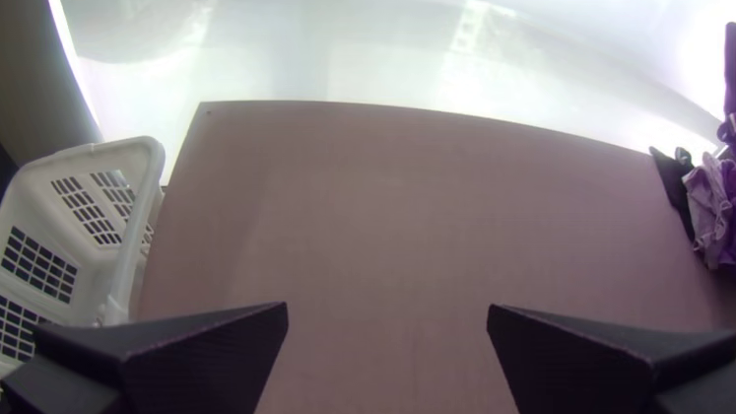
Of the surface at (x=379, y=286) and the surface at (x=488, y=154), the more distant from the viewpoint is the surface at (x=488, y=154).
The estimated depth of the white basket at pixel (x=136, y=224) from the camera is 0.31 m.
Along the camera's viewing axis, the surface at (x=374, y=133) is 0.46 m out.
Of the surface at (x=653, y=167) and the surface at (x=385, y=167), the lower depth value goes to the surface at (x=385, y=167).
